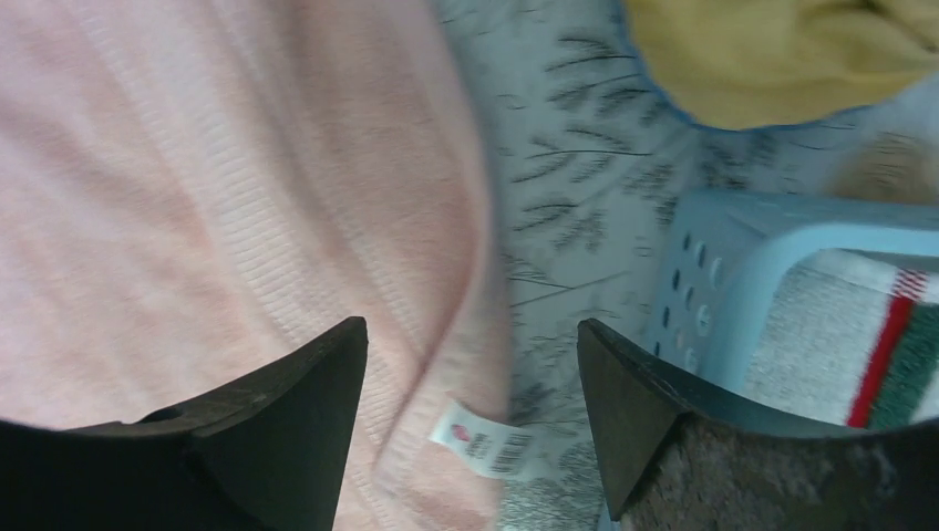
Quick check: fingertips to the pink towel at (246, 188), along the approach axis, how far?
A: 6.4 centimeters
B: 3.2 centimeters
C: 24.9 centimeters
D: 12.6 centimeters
A
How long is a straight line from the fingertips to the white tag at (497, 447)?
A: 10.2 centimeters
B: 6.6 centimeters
A
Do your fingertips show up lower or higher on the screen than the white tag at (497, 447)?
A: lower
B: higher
B
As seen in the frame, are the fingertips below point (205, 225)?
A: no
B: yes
B
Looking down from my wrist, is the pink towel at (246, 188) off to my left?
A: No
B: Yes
B
